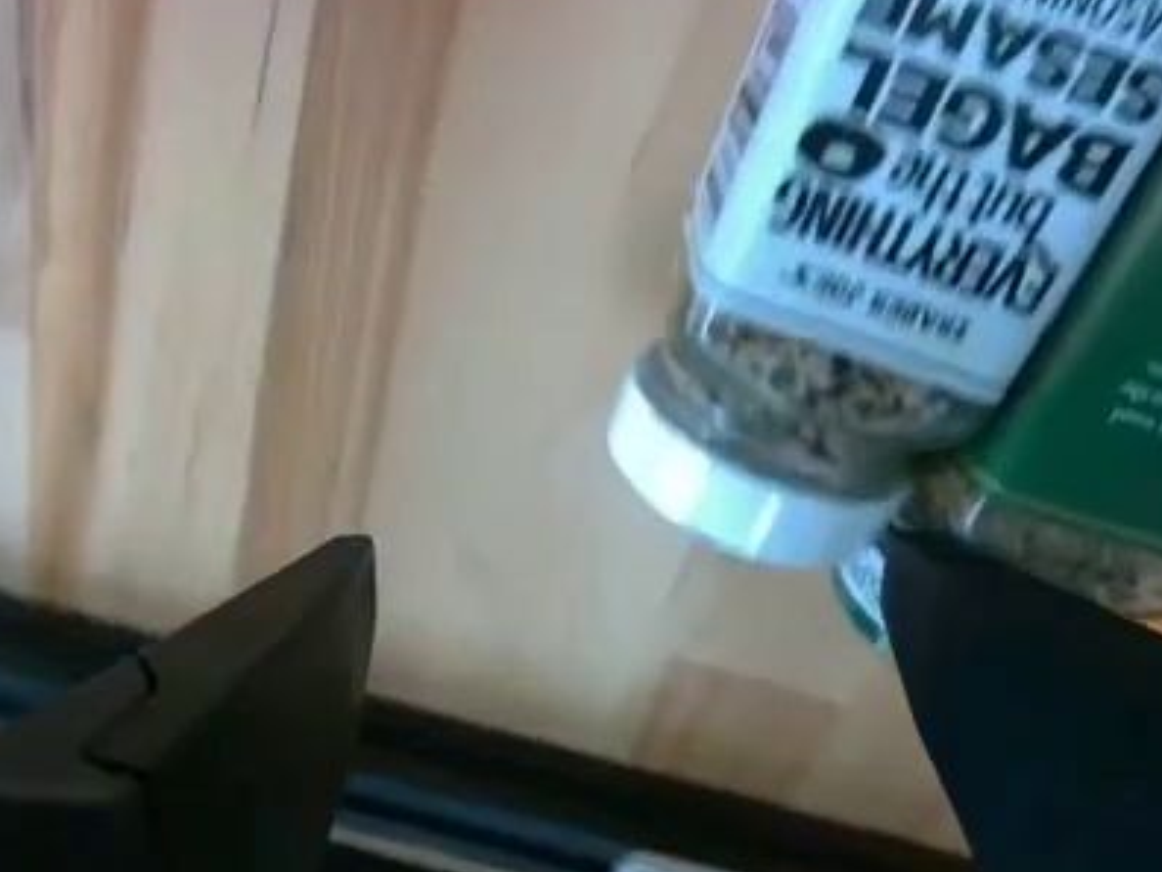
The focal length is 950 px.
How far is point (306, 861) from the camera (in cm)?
8.6
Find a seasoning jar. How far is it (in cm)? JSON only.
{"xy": [1002, 13], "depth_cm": 9.7}
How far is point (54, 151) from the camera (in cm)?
16.0
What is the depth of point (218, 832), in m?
0.07
